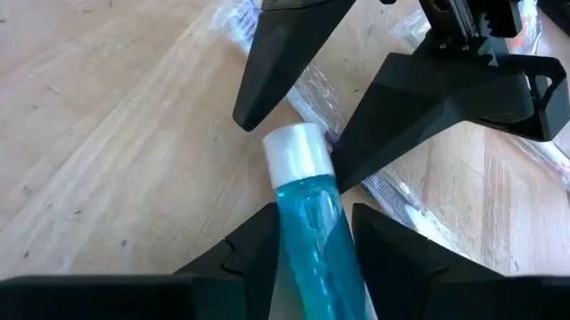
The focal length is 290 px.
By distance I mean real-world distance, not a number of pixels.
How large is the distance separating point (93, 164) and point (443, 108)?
4.56 inches

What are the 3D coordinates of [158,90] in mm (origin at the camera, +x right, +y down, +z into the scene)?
(-48, -27, 108)

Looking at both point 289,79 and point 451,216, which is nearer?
point 289,79

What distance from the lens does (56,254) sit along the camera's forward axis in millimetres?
83

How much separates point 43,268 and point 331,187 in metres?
0.088

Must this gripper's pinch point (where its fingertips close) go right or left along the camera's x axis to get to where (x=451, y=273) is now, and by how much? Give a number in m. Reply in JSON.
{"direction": "right", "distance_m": 0.023}

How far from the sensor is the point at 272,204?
0.105 m

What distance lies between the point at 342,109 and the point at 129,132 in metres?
0.096

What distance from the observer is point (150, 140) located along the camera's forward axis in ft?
0.334

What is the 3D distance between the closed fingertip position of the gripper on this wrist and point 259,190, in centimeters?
2.3

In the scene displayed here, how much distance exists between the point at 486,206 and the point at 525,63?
0.274ft

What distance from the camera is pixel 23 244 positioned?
0.265 feet

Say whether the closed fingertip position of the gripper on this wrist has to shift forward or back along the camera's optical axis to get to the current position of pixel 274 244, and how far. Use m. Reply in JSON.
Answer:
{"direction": "back", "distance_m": 0.021}

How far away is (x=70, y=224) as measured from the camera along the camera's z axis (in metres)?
0.086

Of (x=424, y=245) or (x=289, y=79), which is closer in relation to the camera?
(x=424, y=245)

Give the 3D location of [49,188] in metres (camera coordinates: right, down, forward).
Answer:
(-0.072, 0.008, 0.086)

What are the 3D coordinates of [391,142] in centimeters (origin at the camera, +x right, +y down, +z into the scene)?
(3.5, -0.7, 9.8)

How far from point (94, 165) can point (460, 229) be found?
0.167 meters

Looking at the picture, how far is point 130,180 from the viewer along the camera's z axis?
0.315 feet

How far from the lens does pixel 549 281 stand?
35 millimetres

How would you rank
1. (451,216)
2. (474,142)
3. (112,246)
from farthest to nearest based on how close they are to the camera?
(474,142) > (451,216) > (112,246)

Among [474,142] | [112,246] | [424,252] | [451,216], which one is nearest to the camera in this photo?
[424,252]

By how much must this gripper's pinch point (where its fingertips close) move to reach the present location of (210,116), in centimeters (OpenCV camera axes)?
(-4.0, -3.8, 0.4)

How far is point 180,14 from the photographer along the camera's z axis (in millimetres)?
120

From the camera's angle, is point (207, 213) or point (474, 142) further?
point (474, 142)

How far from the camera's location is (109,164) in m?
0.095
